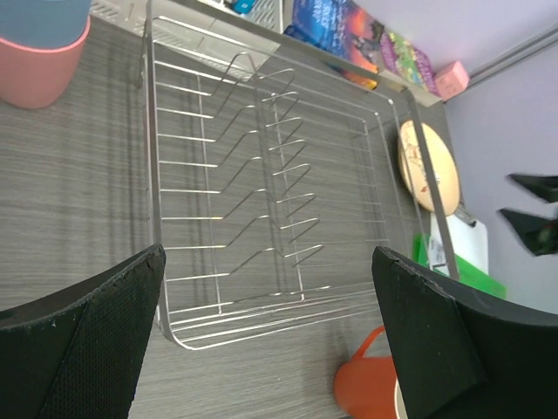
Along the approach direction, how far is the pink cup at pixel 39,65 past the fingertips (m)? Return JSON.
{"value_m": 0.155}
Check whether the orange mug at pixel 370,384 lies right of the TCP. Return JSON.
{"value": true}
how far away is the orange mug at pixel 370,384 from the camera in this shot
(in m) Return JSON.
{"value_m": 0.375}
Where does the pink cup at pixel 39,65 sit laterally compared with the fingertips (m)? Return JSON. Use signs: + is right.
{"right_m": -0.167}
